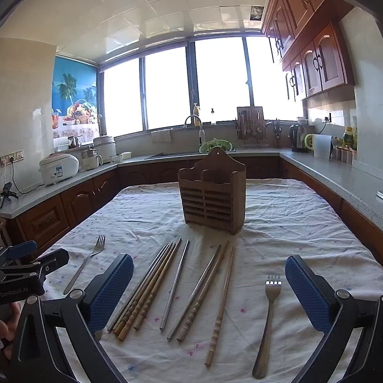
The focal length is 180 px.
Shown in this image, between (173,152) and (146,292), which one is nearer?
(146,292)

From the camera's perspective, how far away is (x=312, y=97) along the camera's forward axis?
1.06 m

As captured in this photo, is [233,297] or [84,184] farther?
[84,184]

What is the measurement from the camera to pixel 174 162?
151.3 cm

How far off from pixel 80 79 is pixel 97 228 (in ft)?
7.64

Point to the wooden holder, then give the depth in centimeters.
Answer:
(213,197), 40.0 centimeters

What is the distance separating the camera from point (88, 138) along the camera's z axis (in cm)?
206.3

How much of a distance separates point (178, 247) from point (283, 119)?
2.04 m

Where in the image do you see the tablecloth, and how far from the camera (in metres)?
(287, 212), 0.451 metres

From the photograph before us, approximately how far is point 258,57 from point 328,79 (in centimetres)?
130.7

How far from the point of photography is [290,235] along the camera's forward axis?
1.146ft

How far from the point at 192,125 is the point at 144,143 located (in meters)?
0.60

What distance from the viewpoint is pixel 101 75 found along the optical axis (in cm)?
207.7

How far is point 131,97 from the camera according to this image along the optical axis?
7.053 ft

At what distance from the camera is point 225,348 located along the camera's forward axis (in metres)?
0.15

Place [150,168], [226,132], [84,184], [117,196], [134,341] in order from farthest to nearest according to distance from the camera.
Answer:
[226,132]
[150,168]
[84,184]
[117,196]
[134,341]

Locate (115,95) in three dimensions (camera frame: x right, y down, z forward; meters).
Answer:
(-1.089, -1.346, 2.179)

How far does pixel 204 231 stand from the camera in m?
0.42

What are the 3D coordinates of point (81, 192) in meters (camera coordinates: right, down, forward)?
(-0.820, -0.003, 1.200)
